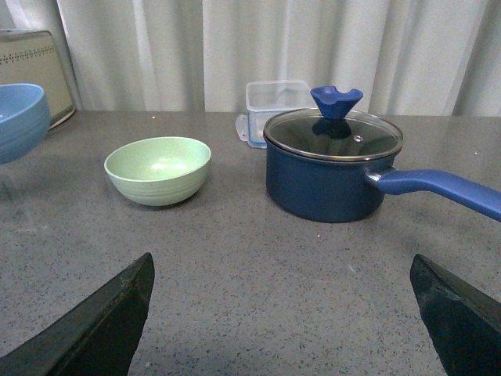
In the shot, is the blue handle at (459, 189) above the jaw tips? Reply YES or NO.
YES
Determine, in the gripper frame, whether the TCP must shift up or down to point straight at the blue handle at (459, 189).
down
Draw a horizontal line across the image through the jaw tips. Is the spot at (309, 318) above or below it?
below
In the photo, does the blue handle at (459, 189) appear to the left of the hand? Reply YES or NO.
NO
